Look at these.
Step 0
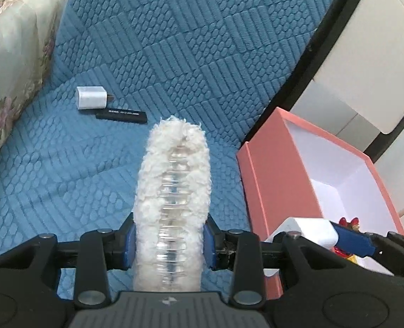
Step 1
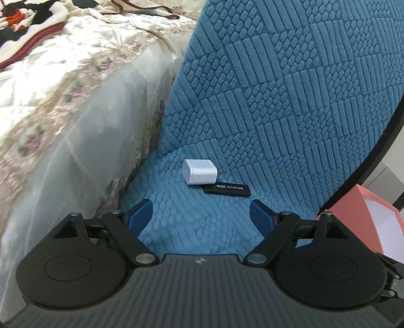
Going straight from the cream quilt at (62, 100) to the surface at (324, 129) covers 32.9 cm.
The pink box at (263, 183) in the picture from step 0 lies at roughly 39.3 cm from the camera.
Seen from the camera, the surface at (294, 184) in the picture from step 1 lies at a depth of 31.7 cm.
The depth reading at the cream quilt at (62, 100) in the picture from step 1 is 10.4 cm.
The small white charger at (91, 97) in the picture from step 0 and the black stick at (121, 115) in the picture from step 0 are 5.8 cm apart.
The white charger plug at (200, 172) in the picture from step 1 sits 27.1 cm from the camera.
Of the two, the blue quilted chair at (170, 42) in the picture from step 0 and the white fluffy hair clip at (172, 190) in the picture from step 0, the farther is the blue quilted chair.
